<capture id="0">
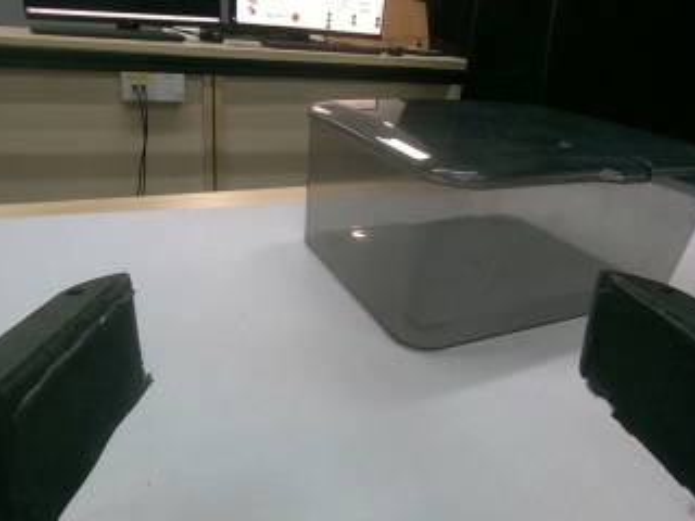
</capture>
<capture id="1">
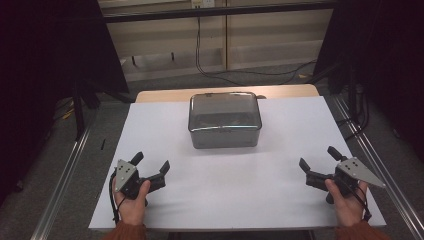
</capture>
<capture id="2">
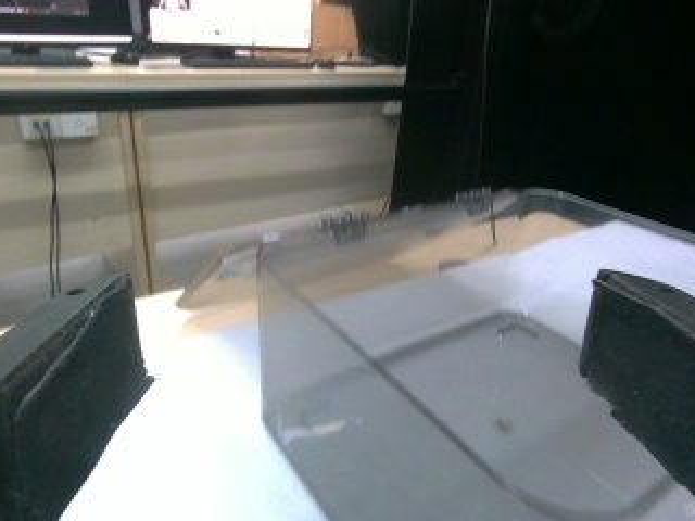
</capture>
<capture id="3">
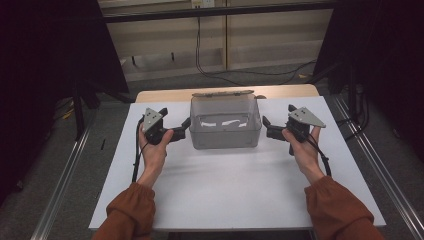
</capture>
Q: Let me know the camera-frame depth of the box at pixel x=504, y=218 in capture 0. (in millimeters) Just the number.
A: 238
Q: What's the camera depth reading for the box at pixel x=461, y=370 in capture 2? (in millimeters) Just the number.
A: 304
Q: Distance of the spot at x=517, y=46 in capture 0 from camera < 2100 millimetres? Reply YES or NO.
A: YES
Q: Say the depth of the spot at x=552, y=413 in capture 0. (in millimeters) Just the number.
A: 230
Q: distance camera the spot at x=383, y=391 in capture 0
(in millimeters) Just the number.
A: 227
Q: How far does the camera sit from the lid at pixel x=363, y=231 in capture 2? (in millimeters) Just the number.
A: 263
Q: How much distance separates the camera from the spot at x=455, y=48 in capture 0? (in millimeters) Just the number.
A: 1893
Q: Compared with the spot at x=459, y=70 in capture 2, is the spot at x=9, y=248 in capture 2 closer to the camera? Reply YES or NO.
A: YES
